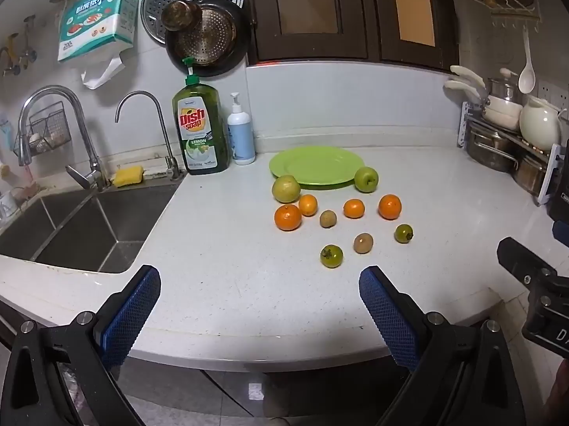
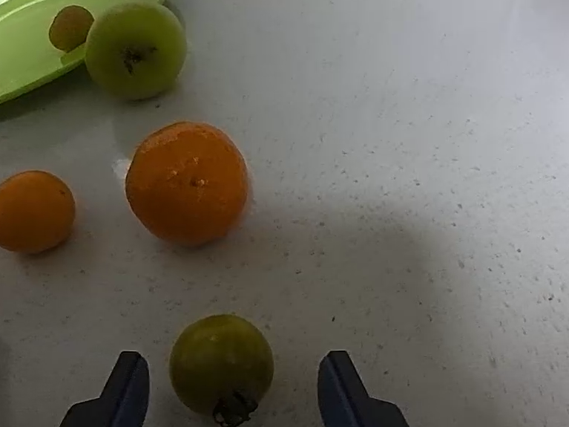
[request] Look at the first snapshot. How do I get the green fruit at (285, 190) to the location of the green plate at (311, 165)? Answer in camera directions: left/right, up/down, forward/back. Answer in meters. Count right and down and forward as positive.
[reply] (0.080, -0.065, 0.146)
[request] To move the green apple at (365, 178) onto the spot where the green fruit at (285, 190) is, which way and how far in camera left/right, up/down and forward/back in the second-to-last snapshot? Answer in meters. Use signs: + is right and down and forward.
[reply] (-0.155, 0.024, -0.003)
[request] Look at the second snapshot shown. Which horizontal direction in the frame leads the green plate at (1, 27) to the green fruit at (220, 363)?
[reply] right
